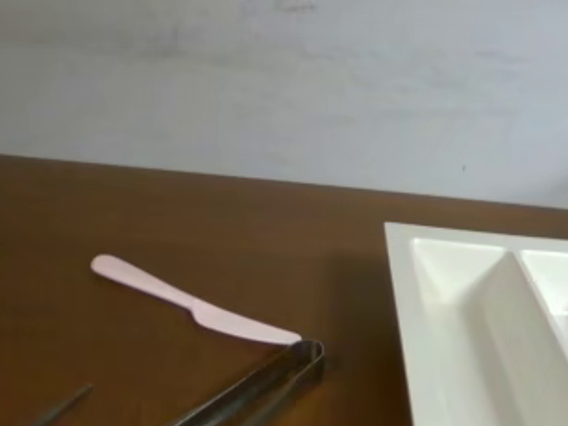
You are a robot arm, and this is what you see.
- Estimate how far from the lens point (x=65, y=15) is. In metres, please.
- 0.593 metres
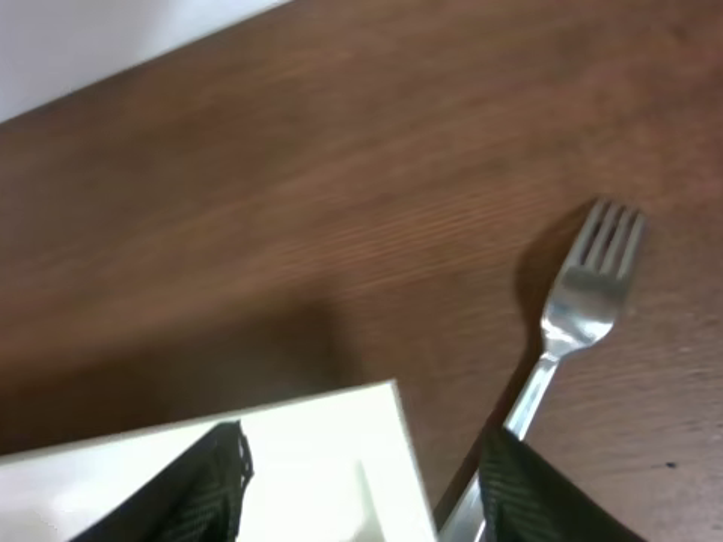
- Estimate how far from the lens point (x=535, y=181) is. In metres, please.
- 0.211 metres
